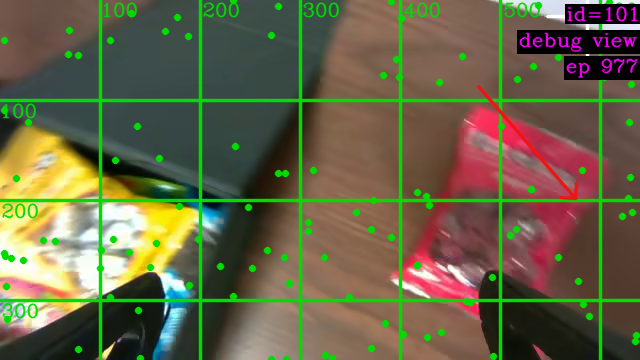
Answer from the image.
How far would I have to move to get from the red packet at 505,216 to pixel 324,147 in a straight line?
Around 159 mm.
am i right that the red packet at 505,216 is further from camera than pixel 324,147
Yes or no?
No.
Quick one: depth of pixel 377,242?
Around 279 mm.
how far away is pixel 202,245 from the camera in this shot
Around 240 mm.
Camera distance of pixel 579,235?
Around 274 mm.
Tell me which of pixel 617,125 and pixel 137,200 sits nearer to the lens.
Pixel 137,200.
